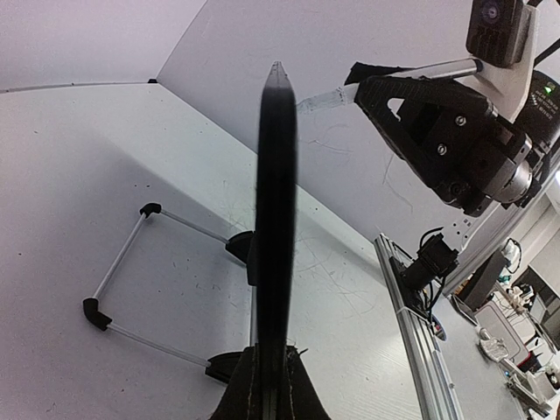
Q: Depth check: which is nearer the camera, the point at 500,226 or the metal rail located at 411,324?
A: The metal rail located at 411,324 is closer.
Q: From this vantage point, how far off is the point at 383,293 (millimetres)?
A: It's 546 mm away.
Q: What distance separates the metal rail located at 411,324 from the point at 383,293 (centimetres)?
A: Roughly 8.6 cm in a straight line.
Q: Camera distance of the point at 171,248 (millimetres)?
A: Somewhere near 289 mm.
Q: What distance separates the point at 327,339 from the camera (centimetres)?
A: Approximately 32.9 cm.
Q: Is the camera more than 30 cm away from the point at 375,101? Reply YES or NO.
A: NO
